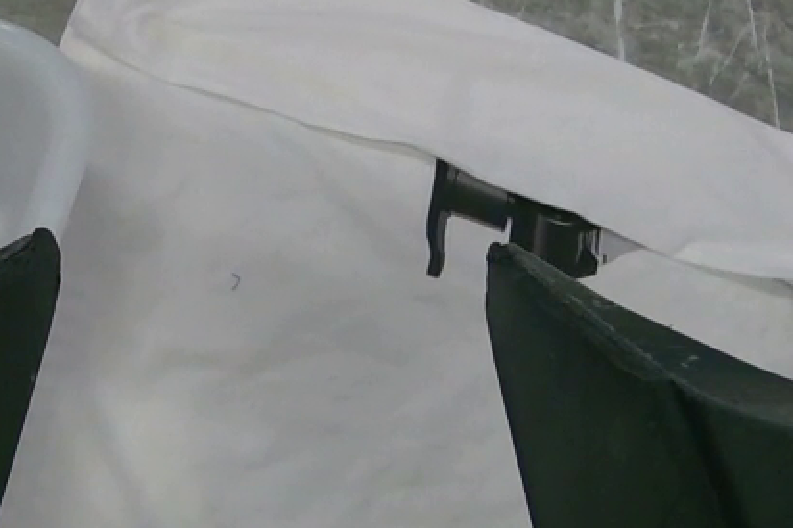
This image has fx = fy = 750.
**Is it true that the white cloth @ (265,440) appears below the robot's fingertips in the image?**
Yes.

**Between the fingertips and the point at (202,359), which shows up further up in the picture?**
The fingertips are further up in the picture.

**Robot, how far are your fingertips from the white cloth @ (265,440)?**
I estimate 20.9 centimeters.

